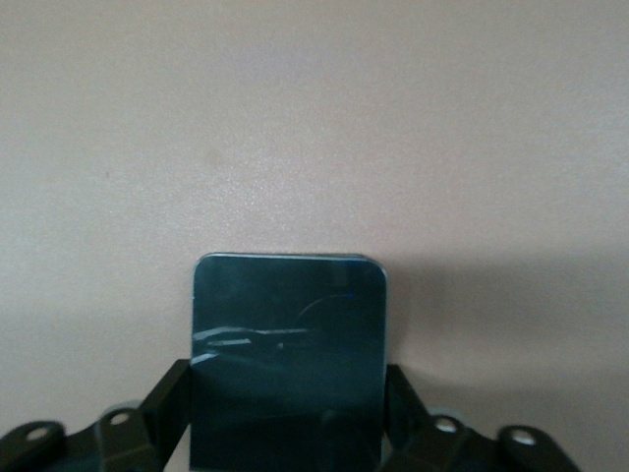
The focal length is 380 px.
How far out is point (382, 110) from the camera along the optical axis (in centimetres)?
15.4

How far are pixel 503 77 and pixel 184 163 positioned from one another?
13.5 centimetres

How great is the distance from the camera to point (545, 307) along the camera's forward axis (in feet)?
0.47

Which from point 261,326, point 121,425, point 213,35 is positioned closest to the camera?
point 121,425

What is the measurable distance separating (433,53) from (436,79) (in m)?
0.01

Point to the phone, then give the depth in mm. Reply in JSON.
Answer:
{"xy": [288, 359], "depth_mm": 141}

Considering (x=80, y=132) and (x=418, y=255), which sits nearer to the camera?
(x=418, y=255)

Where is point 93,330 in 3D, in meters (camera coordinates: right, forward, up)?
(-0.099, 0.168, -0.041)

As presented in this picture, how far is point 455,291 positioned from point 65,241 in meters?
0.17

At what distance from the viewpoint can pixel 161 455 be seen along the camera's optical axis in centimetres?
11.8

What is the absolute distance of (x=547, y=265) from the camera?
0.473ft

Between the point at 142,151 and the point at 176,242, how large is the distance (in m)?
0.04

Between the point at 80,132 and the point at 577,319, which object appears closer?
the point at 577,319

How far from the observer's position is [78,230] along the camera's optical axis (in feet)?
0.56

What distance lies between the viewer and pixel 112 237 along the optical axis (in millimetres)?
167

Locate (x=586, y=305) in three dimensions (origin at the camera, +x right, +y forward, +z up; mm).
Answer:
(101, 142, -26)

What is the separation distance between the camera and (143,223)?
166mm

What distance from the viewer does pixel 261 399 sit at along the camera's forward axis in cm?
14.0
